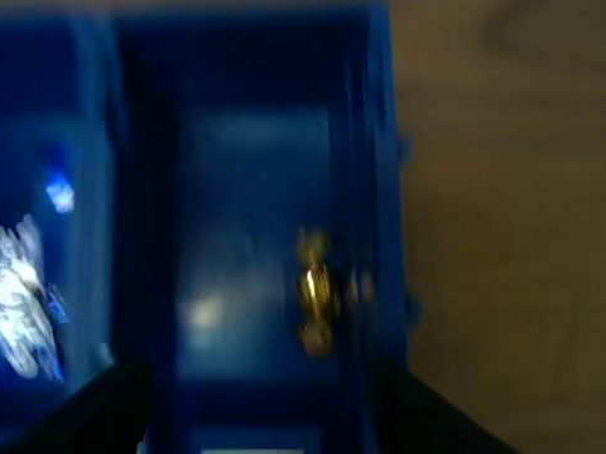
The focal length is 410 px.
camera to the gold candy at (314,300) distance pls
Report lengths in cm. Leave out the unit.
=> 19.1
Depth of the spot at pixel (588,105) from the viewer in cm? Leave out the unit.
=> 23.7
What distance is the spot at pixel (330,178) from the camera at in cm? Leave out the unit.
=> 20.9
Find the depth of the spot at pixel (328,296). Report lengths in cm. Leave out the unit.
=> 19.1
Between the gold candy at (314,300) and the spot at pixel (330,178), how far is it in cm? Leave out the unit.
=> 6.1
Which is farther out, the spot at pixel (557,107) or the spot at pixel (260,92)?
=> spot at pixel (557,107)
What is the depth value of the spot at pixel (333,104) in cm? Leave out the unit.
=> 20.4
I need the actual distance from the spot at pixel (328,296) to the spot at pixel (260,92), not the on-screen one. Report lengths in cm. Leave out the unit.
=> 10.0
